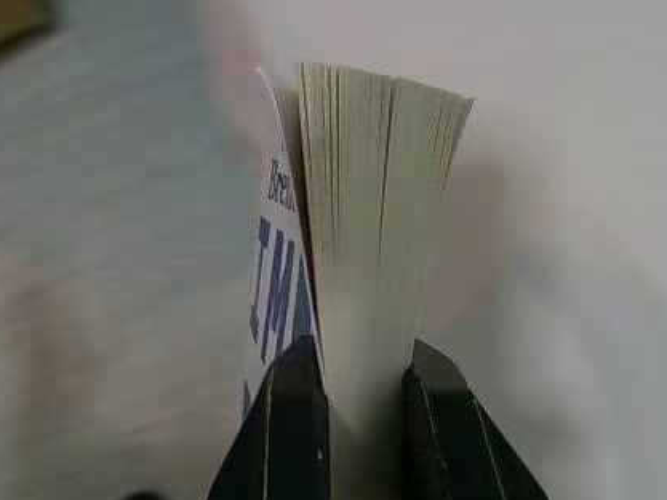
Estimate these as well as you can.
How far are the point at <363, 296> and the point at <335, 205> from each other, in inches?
Looks like 0.5 in.
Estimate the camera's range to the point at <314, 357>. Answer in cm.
It's 9.3 cm away.
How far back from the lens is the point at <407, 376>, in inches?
It's roughly 3.6 in from the lens.
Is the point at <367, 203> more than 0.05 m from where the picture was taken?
Yes
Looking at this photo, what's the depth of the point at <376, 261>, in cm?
It's 9.1 cm away.
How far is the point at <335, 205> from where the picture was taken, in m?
It's about 0.089 m away.
